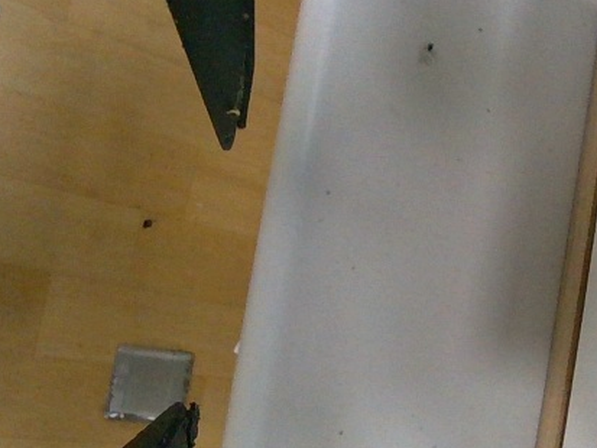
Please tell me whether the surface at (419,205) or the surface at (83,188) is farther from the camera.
surface at (83,188)
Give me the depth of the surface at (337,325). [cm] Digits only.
24.1
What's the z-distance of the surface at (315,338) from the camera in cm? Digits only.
23.8
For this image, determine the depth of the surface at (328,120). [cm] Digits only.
24.8
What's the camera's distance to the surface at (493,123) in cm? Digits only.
28.0
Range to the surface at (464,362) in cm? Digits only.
26.3
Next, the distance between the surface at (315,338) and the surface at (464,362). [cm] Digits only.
7.8
